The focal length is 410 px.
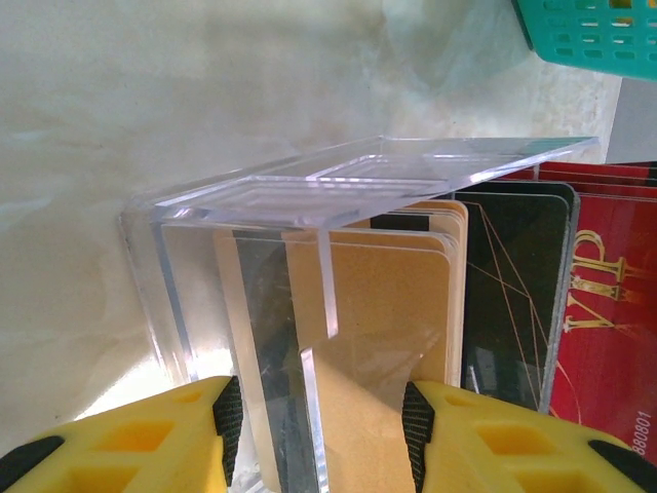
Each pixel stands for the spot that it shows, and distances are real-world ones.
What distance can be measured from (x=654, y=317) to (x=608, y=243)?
23mm

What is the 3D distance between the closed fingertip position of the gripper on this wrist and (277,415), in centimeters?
1.5

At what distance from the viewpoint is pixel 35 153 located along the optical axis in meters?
0.075

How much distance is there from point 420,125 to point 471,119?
0.044 metres

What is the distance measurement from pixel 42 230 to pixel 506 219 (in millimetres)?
101

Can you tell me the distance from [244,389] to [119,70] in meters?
0.078

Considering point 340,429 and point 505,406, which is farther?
point 340,429

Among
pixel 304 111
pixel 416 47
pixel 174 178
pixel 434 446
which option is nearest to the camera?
pixel 434 446

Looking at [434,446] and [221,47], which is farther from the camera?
[221,47]

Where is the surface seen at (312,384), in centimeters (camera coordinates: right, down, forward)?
(-0.2, 3.1, 9.3)

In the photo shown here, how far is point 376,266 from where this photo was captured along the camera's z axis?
0.081m

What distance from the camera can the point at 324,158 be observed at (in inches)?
5.06

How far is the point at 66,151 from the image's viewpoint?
79 millimetres

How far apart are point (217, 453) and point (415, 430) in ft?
0.136

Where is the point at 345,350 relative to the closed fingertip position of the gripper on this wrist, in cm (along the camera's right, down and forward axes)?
(0.4, -1.2, -0.5)

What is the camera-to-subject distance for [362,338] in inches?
3.42

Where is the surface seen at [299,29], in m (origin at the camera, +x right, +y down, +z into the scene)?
(-0.006, -0.061, 0.111)

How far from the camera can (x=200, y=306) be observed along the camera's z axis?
107 millimetres

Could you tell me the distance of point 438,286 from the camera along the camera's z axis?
7.9 cm

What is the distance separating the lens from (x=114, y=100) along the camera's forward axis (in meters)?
0.083

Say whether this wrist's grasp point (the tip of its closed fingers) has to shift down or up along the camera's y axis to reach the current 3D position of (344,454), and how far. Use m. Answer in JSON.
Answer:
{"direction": "down", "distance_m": 0.017}

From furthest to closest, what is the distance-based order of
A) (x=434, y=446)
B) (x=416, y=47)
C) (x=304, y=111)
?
1. (x=416, y=47)
2. (x=304, y=111)
3. (x=434, y=446)

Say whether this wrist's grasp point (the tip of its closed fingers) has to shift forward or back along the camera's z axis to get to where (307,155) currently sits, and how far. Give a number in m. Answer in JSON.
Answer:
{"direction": "forward", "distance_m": 0.030}

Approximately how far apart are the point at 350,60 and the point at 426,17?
0.153 feet

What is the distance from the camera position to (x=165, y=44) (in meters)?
0.088

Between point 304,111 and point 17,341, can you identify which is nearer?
point 17,341

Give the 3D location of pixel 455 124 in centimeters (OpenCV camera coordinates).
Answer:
(6.0, -5.6, 18.1)
